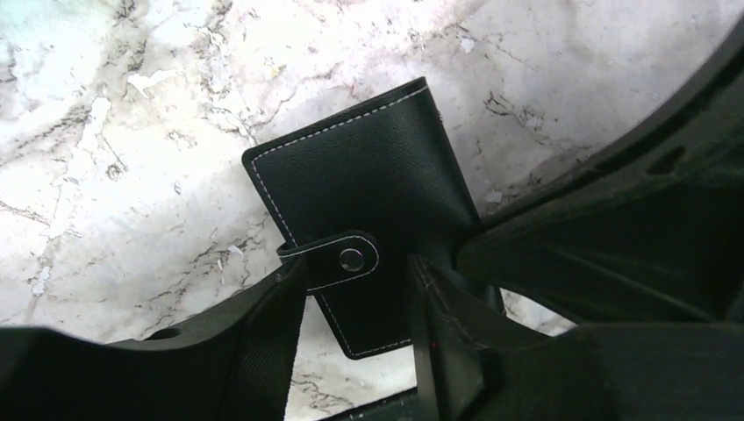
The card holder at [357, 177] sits 0.03 metres from the gripper's fingertips.
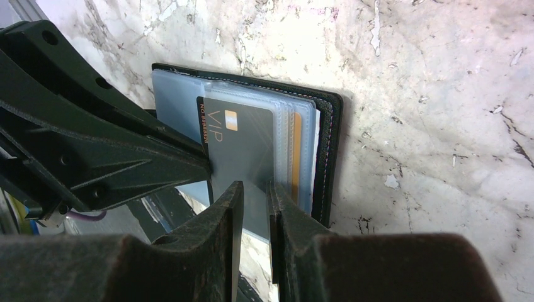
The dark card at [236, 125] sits 0.04 metres from the gripper's fingertips.
